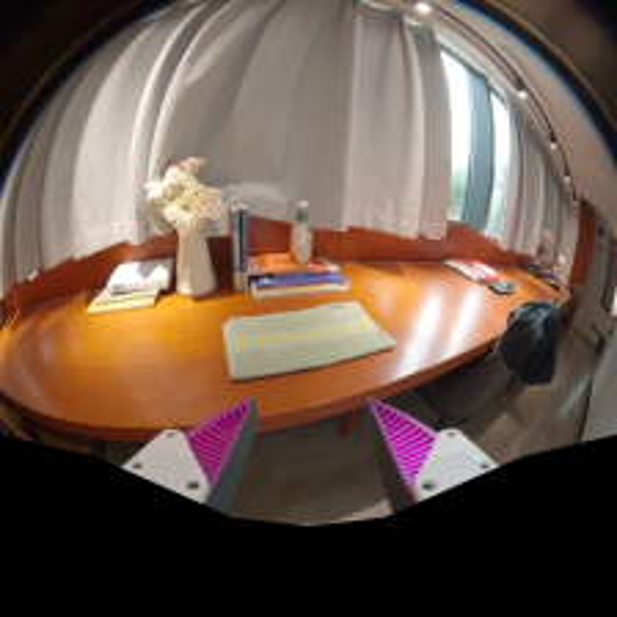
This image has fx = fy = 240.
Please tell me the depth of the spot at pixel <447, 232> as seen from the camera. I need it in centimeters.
107.0 cm
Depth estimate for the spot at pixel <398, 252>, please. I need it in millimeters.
1029 mm
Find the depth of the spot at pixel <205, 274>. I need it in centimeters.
65.6 cm
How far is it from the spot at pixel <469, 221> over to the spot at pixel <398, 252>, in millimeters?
702 mm
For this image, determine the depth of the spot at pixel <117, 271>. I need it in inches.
24.0 in
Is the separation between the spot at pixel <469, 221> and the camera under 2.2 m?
Yes
